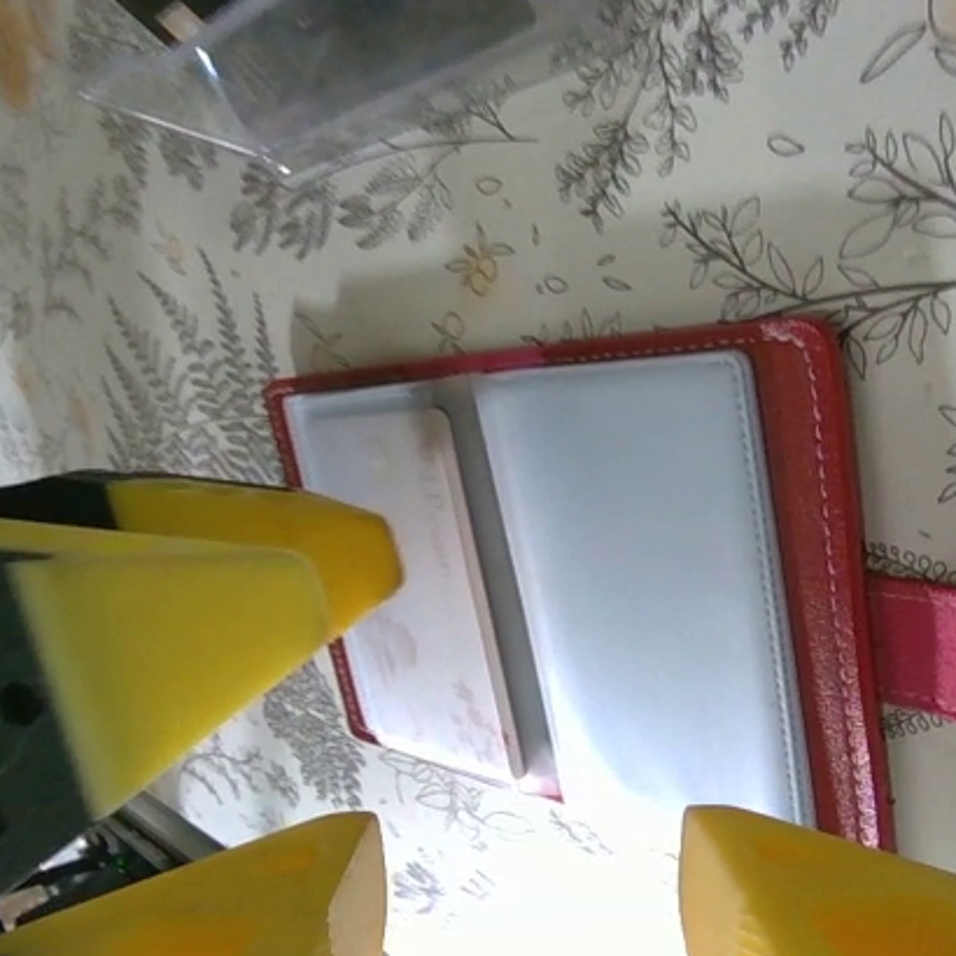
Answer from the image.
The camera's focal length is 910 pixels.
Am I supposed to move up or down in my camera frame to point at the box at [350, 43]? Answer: Direction: up.
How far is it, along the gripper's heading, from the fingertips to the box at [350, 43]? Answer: About 10.5 cm, forward only.
